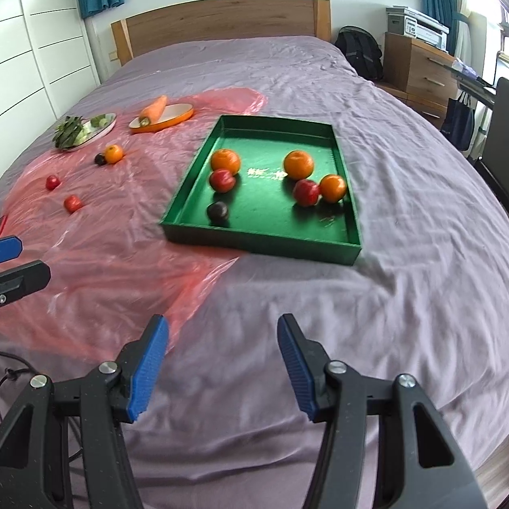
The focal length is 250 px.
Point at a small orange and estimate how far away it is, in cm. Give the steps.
Pixel: (224, 159)
Edges: (211, 157), (240, 164)
Size in pixels = √((240 - 211)² + (164 - 157)²) = 30 px
True size ≈ 4.2 cm
Depth = focal length × true size / size in pixels = 250 × 4.2 / 30 = 35.0 cm
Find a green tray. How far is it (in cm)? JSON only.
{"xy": [266, 223], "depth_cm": 29.3}
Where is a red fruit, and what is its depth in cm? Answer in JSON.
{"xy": [307, 190], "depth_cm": 28.4}
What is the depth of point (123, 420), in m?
0.062
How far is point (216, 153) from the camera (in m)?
0.335
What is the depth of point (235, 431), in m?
0.161
